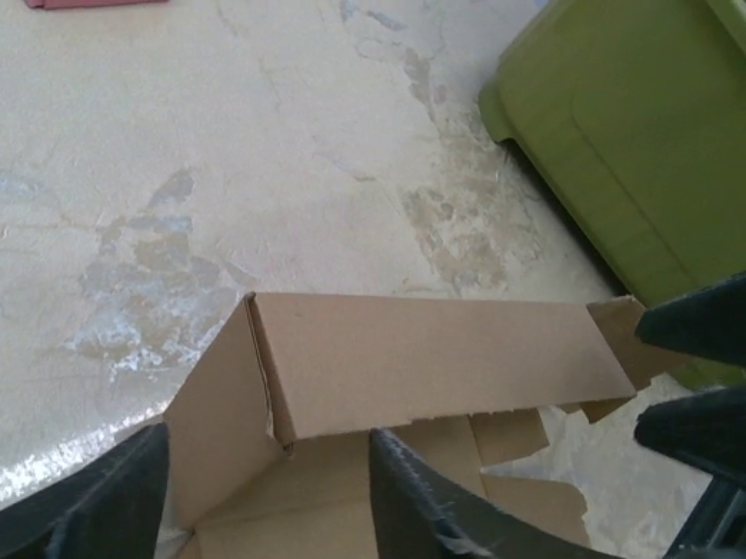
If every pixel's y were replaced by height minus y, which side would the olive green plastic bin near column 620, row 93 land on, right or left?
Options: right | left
right
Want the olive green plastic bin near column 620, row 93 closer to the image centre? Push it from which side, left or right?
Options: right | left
right
